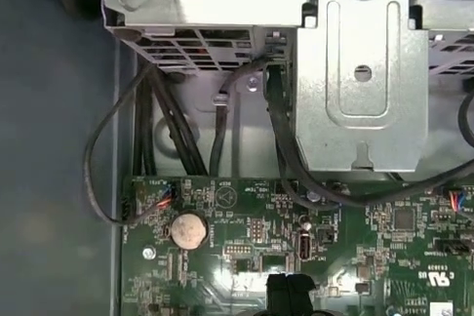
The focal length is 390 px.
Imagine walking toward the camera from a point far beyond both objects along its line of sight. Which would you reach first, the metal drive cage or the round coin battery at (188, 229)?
The round coin battery.

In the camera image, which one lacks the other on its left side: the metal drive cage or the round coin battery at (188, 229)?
The round coin battery.

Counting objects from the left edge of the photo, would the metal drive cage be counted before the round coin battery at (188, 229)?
No.

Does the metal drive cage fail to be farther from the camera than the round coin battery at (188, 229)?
Yes.

